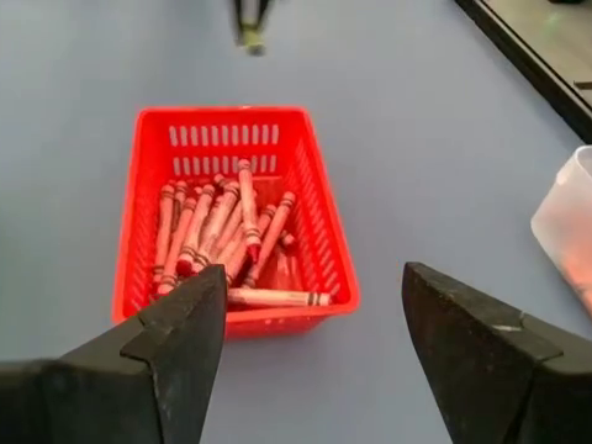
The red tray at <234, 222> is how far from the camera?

About 25.1 centimetres.

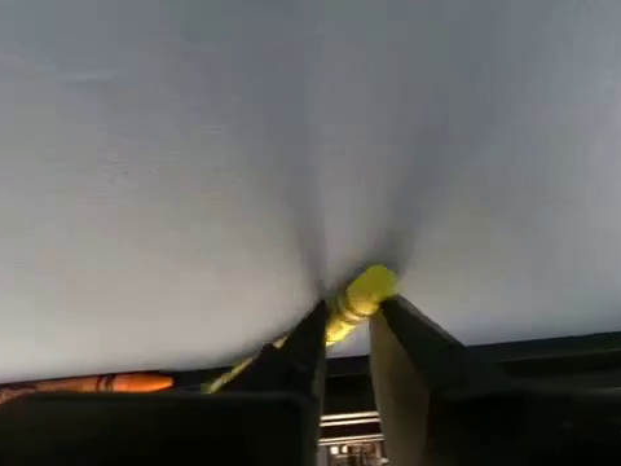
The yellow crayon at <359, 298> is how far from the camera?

About 10.0 centimetres.

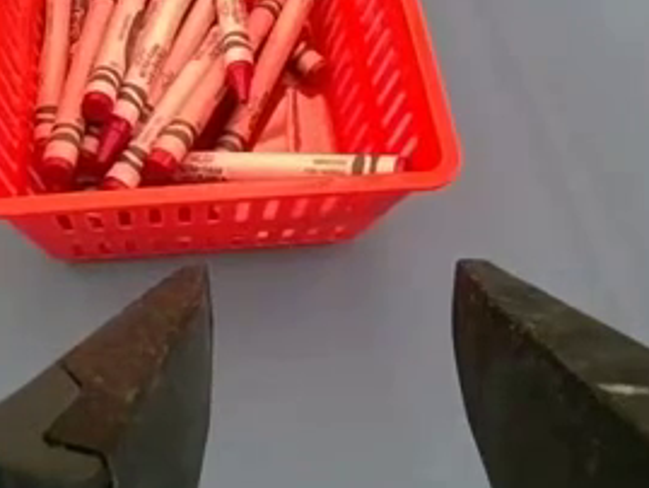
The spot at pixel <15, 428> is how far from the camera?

About 6.3 centimetres.

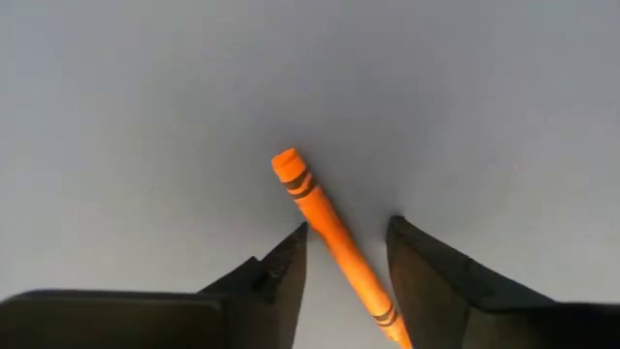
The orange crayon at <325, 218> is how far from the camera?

About 9.8 centimetres.

